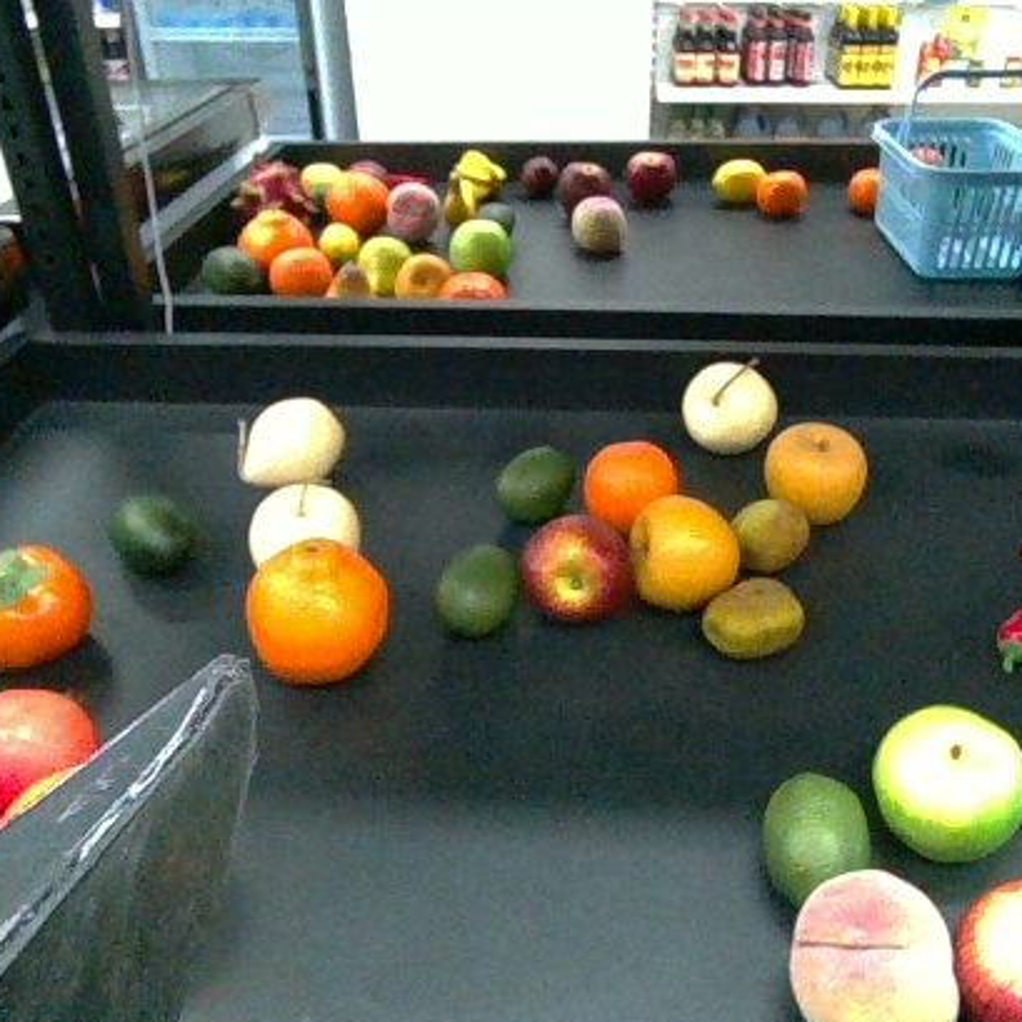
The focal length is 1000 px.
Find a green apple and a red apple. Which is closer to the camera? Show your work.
Green apple: at (950, 770), depth ~ 54.2 cm
Red apple: at (578, 578), depth ~ 71.4 cm
Compare the depths: 54.2 < 71.4
Answer: green apple
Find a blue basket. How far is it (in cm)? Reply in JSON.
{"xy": [960, 221], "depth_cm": 141.2}
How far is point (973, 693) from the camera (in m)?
0.676
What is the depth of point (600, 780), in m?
0.615
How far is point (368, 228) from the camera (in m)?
1.621
